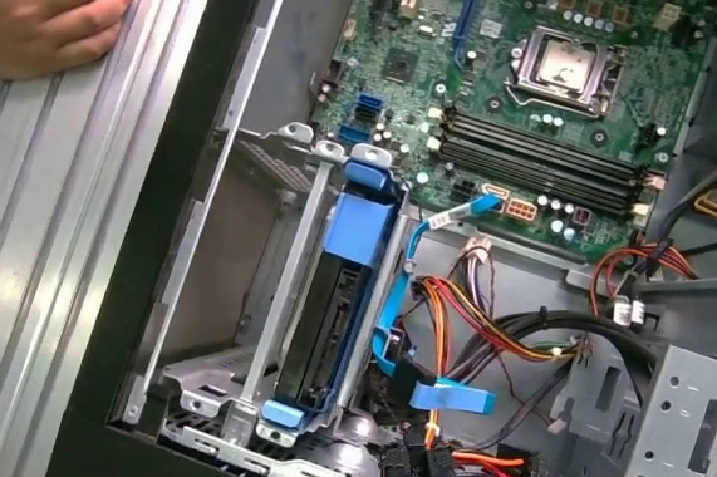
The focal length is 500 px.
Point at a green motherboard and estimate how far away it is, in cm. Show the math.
Position in the image: (538, 89)
Edges: (351, 10), (682, 128)
Apparent size = √((682 − 351)² + (128 − 10)²) = 351 px
Real size ≈ 25.0 cm
Depth = focal length × real size / apparent size = 500 × 25.0 / 351 = 35.6 cm
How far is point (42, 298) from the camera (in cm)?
38.9
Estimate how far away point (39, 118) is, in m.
0.395
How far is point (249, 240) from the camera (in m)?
0.333
